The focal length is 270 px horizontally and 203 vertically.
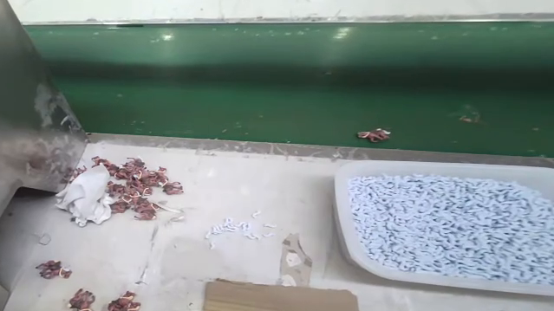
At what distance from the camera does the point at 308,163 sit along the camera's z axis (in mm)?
399

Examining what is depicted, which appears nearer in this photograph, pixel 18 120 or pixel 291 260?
pixel 18 120

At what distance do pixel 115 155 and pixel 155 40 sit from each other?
0.39 metres

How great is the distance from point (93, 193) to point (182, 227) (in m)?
0.11

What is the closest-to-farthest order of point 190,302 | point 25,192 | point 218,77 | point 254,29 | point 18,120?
1. point 18,120
2. point 190,302
3. point 25,192
4. point 218,77
5. point 254,29

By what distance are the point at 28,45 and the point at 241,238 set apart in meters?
0.32

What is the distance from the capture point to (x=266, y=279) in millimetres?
271

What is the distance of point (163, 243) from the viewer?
0.27 meters

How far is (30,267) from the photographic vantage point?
200mm

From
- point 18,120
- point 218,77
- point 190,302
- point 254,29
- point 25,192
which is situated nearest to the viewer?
point 18,120

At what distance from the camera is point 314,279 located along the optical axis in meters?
0.29

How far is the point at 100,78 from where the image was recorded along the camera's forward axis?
1.523ft

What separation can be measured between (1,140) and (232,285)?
0.28 metres

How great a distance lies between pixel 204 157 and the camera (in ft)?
1.21

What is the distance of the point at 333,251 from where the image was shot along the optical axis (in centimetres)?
31.9

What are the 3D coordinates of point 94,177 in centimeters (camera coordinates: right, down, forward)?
(-18.2, 2.2, 25.0)

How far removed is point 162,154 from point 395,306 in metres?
0.33

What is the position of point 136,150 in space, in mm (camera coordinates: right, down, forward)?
(-179, -18, 350)

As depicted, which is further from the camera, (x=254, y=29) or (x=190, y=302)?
(x=254, y=29)

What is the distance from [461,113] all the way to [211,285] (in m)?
0.47

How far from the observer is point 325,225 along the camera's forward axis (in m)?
0.34

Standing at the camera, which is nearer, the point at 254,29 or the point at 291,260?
the point at 291,260

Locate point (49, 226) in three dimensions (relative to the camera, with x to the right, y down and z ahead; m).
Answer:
(-0.250, 0.101, 0.241)
